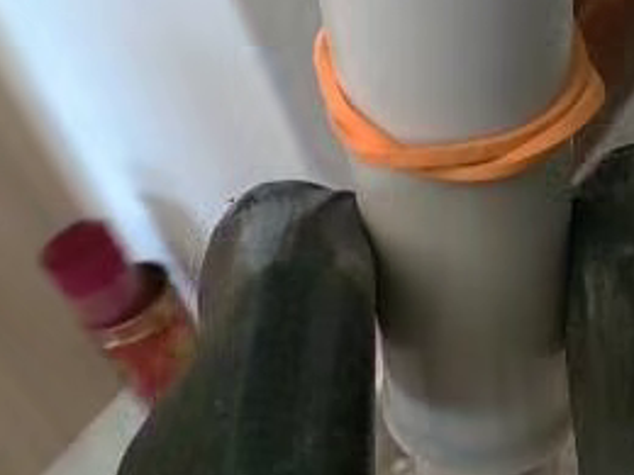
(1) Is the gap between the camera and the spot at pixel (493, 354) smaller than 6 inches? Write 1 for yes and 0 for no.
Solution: 1
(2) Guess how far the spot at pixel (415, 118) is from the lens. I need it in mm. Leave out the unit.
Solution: 77
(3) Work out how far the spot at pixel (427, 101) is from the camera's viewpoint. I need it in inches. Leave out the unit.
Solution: 3.0
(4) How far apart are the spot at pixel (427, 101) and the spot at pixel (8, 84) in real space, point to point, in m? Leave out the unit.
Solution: 1.101
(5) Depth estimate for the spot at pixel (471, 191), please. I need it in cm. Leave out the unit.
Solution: 7.9
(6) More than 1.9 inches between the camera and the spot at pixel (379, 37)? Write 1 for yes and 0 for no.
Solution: 1
